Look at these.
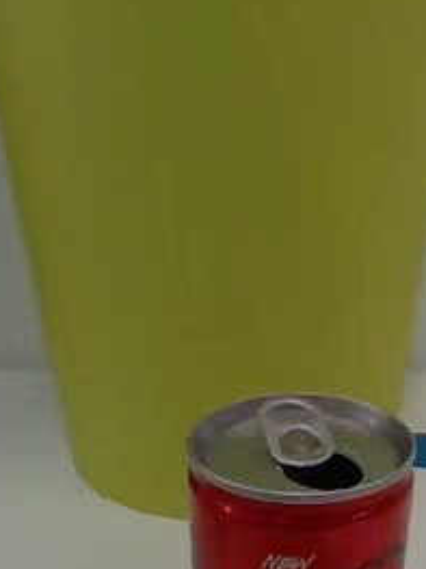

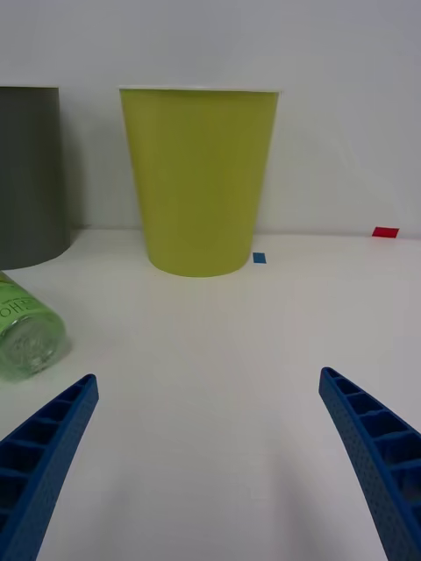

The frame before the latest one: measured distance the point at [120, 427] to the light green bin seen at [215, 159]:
12.0 cm.
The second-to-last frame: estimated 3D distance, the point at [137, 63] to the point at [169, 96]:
1.3 cm.
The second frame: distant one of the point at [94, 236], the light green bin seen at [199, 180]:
The point at [94, 236].
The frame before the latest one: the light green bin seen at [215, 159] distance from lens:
29.6 cm.
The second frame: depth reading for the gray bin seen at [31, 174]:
44.7 cm.
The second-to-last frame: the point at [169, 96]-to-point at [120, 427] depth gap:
6.2 cm.
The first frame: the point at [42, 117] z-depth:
31.4 cm.
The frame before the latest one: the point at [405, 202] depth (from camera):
33.2 cm.
